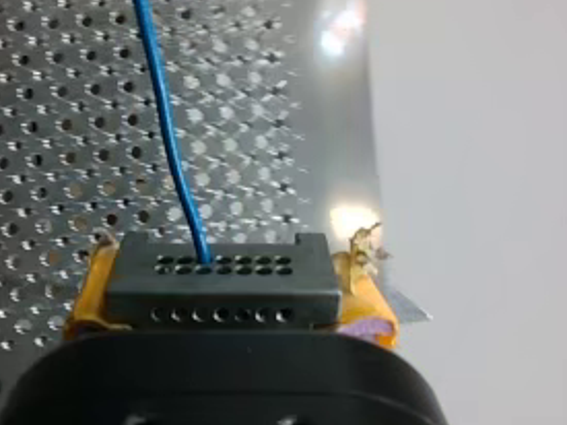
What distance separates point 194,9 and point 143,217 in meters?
0.135

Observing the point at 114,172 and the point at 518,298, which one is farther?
the point at 518,298

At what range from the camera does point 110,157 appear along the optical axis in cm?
38.0

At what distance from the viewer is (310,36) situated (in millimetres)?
404

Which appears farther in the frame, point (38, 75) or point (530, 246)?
point (530, 246)

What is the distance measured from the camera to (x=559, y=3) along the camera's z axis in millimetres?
442

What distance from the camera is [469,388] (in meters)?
0.453

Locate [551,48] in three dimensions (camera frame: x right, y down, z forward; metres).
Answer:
(0.180, -0.110, 0.443)

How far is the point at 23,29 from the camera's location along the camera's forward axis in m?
0.367

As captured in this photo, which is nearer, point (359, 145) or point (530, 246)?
point (359, 145)

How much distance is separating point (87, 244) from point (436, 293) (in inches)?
9.40

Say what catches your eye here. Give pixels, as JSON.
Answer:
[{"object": "dark connector block", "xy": [217, 279]}, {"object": "blue cable", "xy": [168, 133]}]

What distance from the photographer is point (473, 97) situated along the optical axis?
434 mm

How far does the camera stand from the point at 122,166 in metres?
0.381

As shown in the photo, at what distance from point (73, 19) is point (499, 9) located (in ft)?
0.916

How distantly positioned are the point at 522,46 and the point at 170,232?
26.7cm

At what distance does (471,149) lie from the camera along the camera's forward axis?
436mm

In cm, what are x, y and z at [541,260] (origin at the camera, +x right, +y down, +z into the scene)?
(17.9, 3.4, 45.2)
